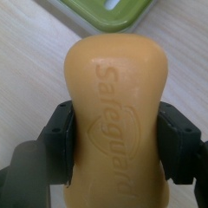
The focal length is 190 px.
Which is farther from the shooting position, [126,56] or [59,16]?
[59,16]

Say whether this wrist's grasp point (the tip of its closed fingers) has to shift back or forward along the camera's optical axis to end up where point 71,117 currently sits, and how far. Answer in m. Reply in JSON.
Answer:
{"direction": "back", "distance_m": 0.029}

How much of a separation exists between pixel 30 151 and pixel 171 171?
0.06 meters

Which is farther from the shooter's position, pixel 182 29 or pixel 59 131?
pixel 182 29

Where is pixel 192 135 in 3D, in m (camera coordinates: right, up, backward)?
(0.032, -0.012, -0.070)

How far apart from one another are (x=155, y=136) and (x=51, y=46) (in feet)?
0.44

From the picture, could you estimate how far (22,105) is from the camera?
0.17 metres

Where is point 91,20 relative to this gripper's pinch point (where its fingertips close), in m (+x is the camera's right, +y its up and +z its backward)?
(-0.014, 0.069, -0.028)

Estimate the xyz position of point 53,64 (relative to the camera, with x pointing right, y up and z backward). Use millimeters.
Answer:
(-47, 37, -174)

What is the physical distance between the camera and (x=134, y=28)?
17.3 centimetres

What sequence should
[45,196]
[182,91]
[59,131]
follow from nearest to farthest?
[45,196] < [59,131] < [182,91]

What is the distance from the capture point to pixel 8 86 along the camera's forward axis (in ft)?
0.57

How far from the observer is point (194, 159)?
0.237 ft

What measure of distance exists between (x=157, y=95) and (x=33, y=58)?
0.14 metres

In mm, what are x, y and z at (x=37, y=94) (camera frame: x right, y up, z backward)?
(-62, 9, -174)

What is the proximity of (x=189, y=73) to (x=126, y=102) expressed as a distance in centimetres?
12.0

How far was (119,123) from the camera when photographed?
0.251 feet

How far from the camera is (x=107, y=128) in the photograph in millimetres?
77

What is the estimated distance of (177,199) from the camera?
17.1 centimetres

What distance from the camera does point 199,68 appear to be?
0.17 metres

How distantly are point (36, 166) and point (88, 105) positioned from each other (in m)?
0.03

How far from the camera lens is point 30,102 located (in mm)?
174

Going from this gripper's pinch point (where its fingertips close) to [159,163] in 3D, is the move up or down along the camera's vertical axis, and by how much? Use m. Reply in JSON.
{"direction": "down", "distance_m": 0.021}

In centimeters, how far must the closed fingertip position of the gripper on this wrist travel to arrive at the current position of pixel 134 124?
3.6

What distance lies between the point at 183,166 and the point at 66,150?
0.04m

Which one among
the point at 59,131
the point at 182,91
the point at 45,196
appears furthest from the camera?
the point at 182,91
